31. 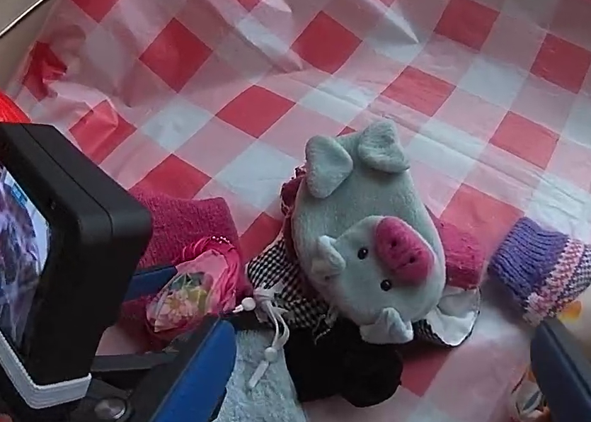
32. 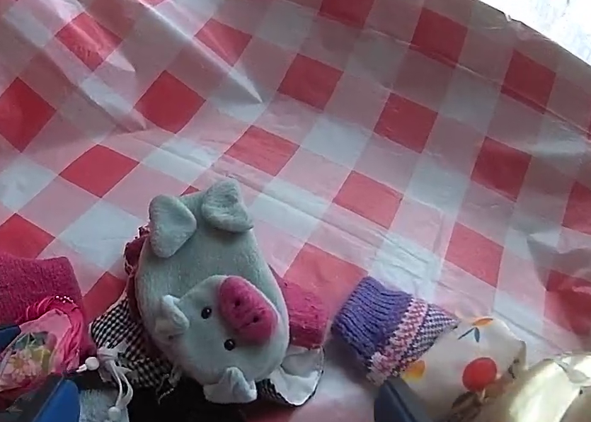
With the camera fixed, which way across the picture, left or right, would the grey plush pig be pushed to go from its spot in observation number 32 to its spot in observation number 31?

Right

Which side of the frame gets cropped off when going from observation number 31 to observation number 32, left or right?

Left

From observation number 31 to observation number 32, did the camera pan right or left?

Right

